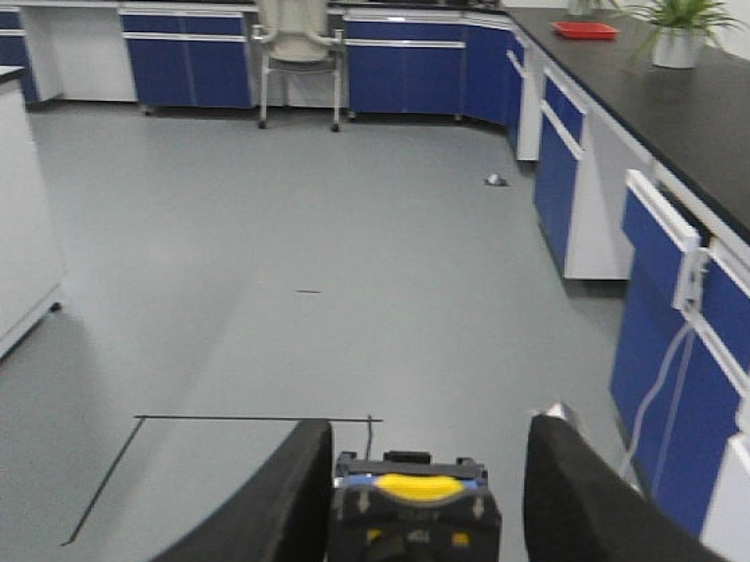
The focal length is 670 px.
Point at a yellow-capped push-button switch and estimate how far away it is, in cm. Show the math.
Pixel: (410, 487)
Edges: (376, 485), (462, 490)
Size in pixels = √((462 − 376)² + (490 − 485)²) = 86 px
True size ≈ 1.5 cm
Distance = focal length × true size / size in pixels = 670 × 1.5 / 86 = 11.7 cm
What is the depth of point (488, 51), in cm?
430.3
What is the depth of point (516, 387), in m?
1.932
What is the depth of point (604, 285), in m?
2.523
